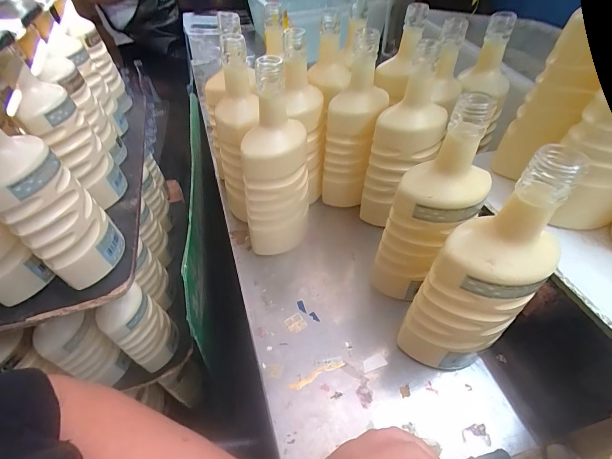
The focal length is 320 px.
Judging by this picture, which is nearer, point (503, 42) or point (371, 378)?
point (371, 378)

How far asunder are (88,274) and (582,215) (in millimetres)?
570

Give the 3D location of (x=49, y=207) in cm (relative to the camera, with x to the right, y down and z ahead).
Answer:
(-27.2, -2.4, 33.8)

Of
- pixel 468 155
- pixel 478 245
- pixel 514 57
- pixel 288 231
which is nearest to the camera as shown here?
pixel 478 245

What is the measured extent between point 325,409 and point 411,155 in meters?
0.317

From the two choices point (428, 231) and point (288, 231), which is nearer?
point (428, 231)

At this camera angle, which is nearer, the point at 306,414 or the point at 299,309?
the point at 306,414

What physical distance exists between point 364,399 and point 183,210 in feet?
2.247

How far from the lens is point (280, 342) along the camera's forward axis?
1.259 ft

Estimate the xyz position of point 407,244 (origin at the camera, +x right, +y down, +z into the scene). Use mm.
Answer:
(112, 16, 352)

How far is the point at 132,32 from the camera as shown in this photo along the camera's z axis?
857 millimetres

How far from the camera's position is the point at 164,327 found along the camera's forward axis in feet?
1.896

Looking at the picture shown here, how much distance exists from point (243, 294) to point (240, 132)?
20.8 cm

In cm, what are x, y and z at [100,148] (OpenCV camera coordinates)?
(-30.6, -12.1, 47.5)

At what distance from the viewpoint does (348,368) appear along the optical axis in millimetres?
362

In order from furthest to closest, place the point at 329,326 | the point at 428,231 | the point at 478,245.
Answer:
the point at 329,326 > the point at 428,231 > the point at 478,245

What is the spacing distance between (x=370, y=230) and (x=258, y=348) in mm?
250

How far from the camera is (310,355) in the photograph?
37.2 centimetres

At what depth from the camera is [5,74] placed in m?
0.368

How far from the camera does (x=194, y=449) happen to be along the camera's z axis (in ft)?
0.841

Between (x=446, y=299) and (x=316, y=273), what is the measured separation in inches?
7.82

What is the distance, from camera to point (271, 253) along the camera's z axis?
1.539ft

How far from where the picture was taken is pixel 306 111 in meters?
0.429
